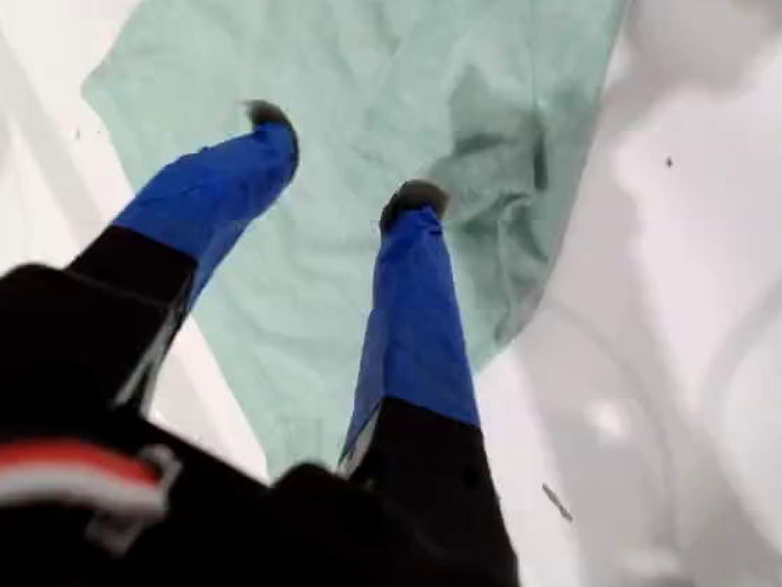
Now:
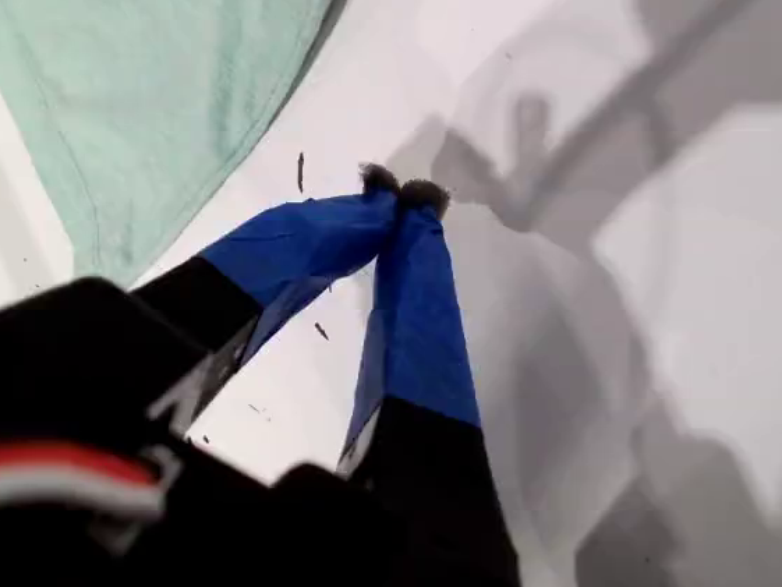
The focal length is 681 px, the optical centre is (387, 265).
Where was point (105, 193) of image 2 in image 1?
[296, 408]
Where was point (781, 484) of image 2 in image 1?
out of view
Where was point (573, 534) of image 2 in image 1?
out of view
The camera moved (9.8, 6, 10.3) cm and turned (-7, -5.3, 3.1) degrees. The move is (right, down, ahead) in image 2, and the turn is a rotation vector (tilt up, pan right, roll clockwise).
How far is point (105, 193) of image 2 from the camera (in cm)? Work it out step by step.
In image 1: (296, 408)
Lens distortion: small
Without the rotation = (296, 408) rotated by (7, 5.3, -3.1) degrees = (366, 325)
Parallax in x = 366 − 105 = 261 px
Pixels from centre = 366 − 387 = -21 px
Depth = (focal length × move right − pixels from centre × move ahead) / parallax = (681 × 9.8 − (-21) × 10.3) / 261 = (6673.8 − (-216.3)) / 261 = 6890.1 / 261 = 26.4 cm
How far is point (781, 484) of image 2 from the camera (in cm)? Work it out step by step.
In image 1: out of view, so can't triangulate
Depth by eye ≈ 15.8 cm
